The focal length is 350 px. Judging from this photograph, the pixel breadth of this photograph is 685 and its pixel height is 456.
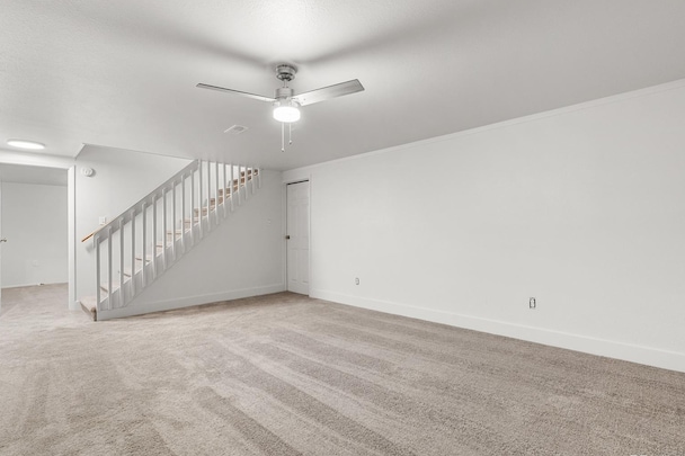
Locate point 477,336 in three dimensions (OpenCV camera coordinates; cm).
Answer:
(149, 120, 382)

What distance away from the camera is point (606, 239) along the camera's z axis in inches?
126

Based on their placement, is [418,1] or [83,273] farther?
[83,273]

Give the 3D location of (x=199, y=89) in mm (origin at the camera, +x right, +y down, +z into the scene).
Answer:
(-1160, -1128, 2828)

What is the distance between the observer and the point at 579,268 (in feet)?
11.0

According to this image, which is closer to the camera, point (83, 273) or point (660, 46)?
point (660, 46)

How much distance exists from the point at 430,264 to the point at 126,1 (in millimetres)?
3917

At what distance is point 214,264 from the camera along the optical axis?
19.2ft

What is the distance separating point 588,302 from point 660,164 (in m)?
1.34

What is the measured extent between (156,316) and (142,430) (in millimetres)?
3113

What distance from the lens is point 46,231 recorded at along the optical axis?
8049mm

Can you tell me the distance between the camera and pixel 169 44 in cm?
216

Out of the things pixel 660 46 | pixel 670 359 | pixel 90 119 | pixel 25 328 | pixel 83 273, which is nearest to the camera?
pixel 660 46

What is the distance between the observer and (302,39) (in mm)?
2119

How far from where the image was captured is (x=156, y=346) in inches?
140

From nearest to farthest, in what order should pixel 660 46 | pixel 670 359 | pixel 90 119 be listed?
1. pixel 660 46
2. pixel 670 359
3. pixel 90 119

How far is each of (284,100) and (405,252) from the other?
2927 mm

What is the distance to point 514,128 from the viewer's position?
3.78 metres

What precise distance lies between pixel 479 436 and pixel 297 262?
16.2 feet

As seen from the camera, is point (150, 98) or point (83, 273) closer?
point (150, 98)

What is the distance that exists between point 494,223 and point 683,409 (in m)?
2.16

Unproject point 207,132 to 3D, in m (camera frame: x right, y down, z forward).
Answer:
(-1.57, -1.12, 4.06)

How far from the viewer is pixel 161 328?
13.9 ft
